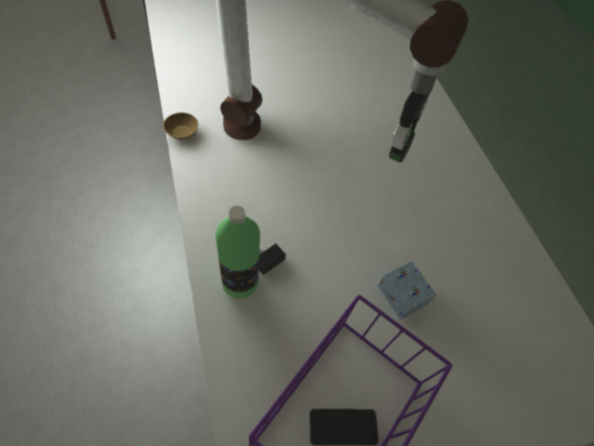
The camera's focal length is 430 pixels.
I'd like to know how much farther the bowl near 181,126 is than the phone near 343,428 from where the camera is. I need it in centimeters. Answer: 40 cm farther.
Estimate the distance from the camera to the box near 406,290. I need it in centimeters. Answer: Approximately 100 cm.
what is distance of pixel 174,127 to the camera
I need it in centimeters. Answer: It's roughly 128 cm from the lens.
